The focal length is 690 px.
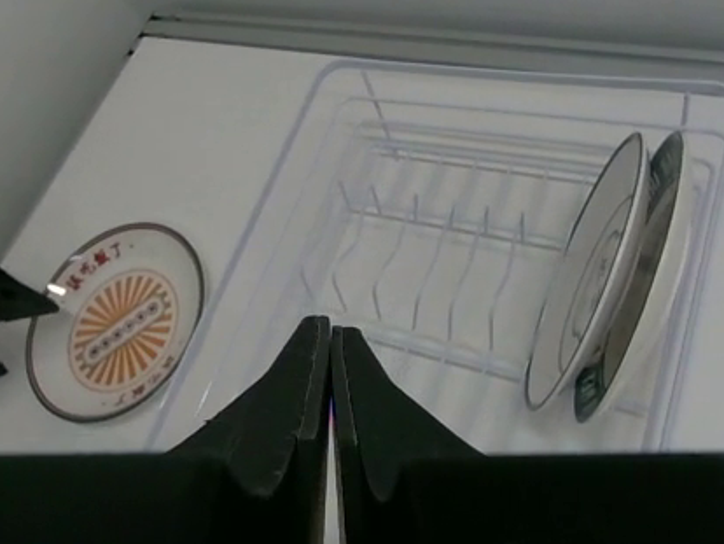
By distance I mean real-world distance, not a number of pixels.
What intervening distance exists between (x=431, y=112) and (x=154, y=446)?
1.267 feet

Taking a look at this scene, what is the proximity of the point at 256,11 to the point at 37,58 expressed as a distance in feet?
0.971

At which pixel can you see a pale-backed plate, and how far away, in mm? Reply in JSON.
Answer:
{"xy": [584, 284], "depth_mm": 437}

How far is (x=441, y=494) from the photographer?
34 mm

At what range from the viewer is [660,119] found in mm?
557

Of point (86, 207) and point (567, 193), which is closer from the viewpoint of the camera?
point (567, 193)

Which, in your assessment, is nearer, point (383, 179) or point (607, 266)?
point (607, 266)

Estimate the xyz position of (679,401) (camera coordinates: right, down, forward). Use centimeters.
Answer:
(21.0, 8.5, 46.4)

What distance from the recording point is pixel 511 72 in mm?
617

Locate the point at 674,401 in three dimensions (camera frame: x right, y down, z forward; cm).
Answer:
(20.4, 8.4, 45.8)

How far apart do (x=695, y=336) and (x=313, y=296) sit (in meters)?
0.295

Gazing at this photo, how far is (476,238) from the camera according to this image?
56.7cm

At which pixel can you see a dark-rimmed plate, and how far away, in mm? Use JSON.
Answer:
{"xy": [660, 226], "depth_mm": 350}

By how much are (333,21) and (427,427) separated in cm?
74.2

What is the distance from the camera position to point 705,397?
461 millimetres

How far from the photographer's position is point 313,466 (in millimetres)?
84

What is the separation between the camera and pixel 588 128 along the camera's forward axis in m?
0.576

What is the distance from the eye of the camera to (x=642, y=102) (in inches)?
22.42

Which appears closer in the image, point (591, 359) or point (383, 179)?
point (591, 359)
